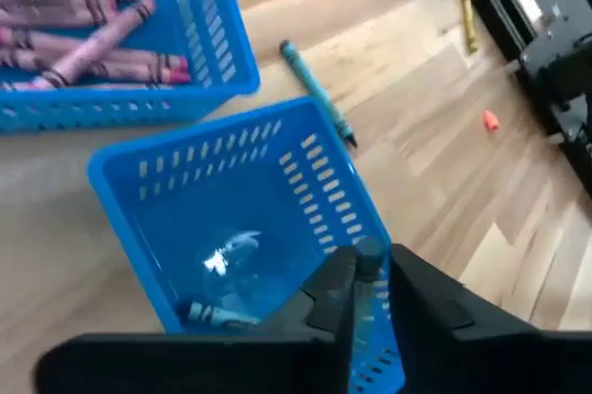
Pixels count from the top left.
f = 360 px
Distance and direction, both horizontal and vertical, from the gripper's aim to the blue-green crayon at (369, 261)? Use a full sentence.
To face the blue-green crayon at (369, 261) head-on, the hand should translate 0.2 centimeters to the left and 0.6 centimeters up.
